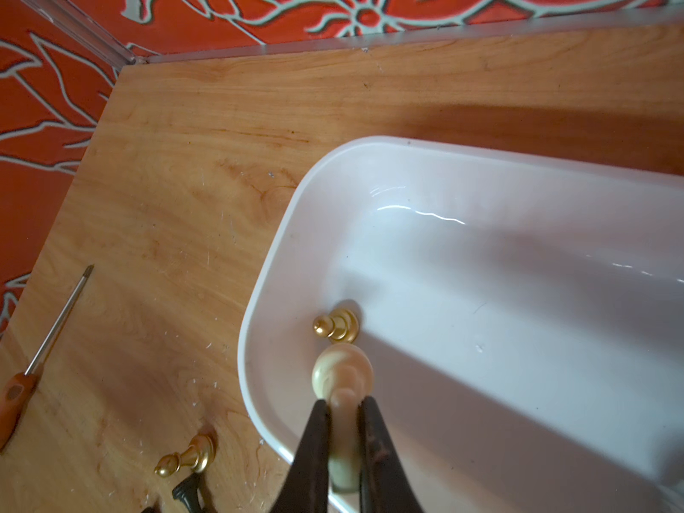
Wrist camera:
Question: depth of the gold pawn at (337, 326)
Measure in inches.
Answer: 7.8

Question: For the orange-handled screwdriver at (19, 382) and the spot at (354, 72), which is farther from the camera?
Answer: orange-handled screwdriver at (19, 382)

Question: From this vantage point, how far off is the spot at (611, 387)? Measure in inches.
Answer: 5.6

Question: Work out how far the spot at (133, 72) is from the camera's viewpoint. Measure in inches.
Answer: 19.2

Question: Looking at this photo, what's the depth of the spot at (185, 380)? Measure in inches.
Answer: 10.9

